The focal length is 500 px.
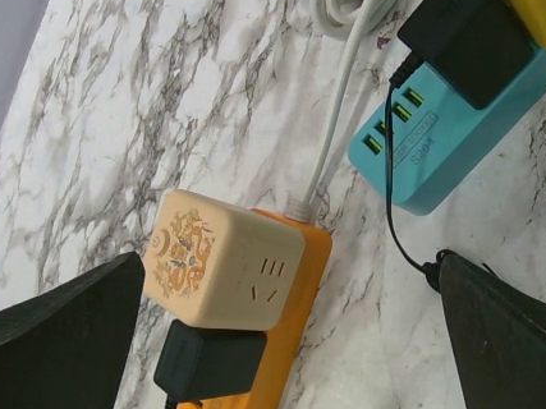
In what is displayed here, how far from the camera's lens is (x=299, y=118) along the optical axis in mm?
333

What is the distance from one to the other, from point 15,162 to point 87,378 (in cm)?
55.6

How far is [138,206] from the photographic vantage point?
1.412 ft

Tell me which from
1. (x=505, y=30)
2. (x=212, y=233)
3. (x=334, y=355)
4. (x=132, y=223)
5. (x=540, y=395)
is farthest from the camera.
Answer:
(x=132, y=223)

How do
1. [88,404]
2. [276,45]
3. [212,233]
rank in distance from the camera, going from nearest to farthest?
[88,404], [212,233], [276,45]

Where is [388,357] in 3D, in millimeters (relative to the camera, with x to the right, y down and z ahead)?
(61, 81, 263)

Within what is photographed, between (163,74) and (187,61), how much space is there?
32 mm

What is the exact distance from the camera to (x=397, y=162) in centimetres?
24.5

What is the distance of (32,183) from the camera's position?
0.56 meters

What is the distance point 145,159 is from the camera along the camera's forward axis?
1.436 ft

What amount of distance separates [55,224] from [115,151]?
0.11 m

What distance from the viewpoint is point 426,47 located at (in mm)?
191

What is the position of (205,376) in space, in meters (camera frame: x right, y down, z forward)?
(-0.033, 0.085, 0.250)

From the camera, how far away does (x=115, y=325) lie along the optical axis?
0.432 feet

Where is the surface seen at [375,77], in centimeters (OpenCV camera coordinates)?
(6.2, -7.7, 29.9)

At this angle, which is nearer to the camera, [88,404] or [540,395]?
[540,395]

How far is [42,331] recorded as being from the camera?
0.320 ft

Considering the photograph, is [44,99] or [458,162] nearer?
[458,162]

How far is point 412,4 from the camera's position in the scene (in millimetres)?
291

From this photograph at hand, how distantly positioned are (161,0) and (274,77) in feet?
0.59

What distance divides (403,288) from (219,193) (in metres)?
0.16

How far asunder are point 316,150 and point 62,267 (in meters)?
0.30

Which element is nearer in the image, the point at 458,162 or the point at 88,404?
the point at 88,404
